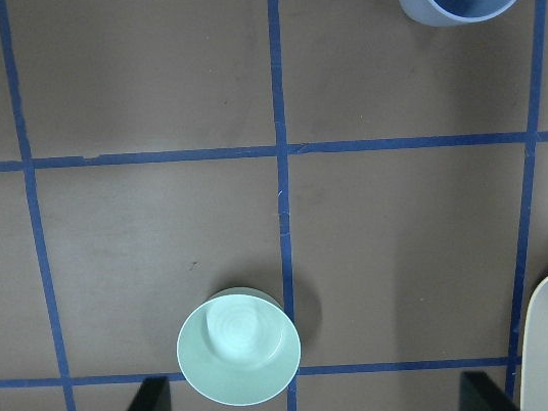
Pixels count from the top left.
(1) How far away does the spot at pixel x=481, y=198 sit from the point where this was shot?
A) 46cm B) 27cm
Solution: A
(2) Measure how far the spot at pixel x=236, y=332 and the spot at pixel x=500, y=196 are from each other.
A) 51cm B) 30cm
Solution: B
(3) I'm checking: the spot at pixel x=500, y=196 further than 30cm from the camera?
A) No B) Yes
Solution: B
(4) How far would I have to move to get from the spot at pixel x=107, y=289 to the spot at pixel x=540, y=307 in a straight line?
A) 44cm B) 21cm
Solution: A
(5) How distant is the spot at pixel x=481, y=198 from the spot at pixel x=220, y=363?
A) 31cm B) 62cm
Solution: A
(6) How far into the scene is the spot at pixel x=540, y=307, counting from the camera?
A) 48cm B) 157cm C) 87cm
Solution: A
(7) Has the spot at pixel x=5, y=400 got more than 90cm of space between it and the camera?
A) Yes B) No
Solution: B
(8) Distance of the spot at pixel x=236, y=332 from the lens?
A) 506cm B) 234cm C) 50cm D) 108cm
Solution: C
